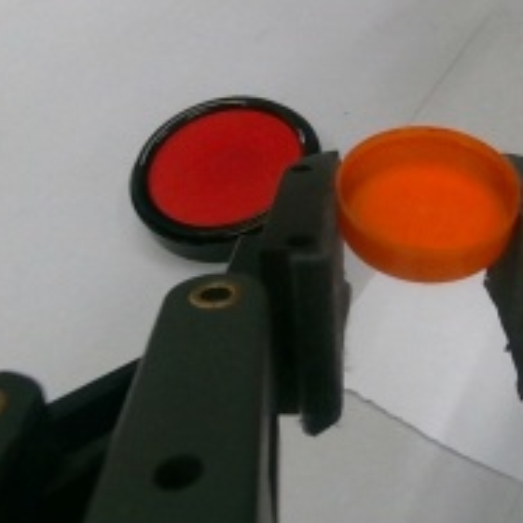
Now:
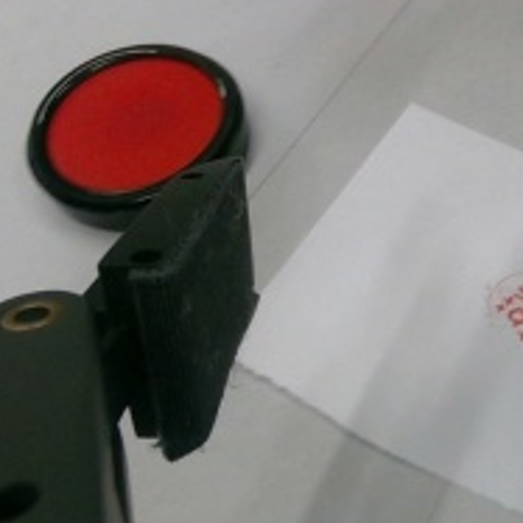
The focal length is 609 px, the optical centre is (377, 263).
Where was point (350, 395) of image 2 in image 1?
[429, 406]
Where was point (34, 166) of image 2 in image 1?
[136, 201]
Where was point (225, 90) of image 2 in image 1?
[304, 139]
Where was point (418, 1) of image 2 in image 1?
[470, 53]
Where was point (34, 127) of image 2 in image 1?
[137, 167]
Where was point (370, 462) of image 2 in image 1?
[451, 466]
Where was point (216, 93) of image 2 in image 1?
[297, 142]
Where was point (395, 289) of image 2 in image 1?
[465, 311]
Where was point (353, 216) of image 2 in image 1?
hidden
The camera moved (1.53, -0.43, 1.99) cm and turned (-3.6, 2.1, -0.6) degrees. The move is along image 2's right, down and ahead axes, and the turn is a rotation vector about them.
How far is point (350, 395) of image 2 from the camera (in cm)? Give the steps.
Same point in image 1: (429, 406)
Lens distortion: small
With the camera's turn undone = (429, 406) rotated by (3.6, -2.1, 0.6) degrees = (405, 366)
Disparity in x = 405 - 350 = 55 px
Pixels from centre = 405 - 377 = 28 px
Depth = (focal length * move right - pixels from centre * move ahead) / disparity = (609 * 1.53 - 28 * 1.99) / 55 = (931.77 - 55.72) / 55 = 876.05 / 55 = 15.9 cm
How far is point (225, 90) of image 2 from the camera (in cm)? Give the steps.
Same point in image 1: (304, 139)
Lens distortion: small
With the camera's turn undone = (304, 139) rotated by (3.6, -2.1, 0.6) degrees = (281, 97)
Disparity in x = 281 - 225 = 56 px
Pixels from centre = 281 - 377 = -96 px
Depth = (focal length * move right - pixels from centre * move ahead) / disparity = (609 * 1.53 - (-96) * 1.99) / 56 = (931.77 - (-191.04)) / 56 = 1122.81 / 56 = 20.1 cm
